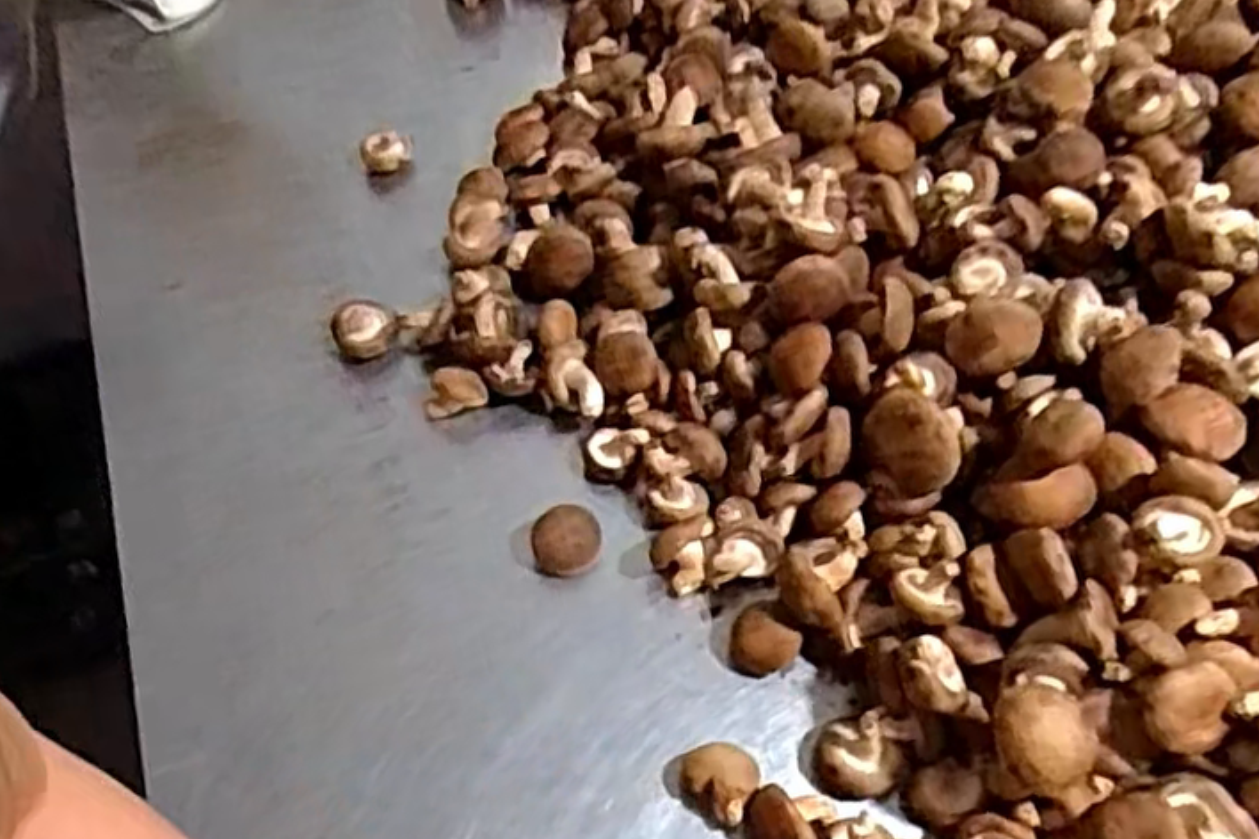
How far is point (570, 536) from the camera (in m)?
0.772
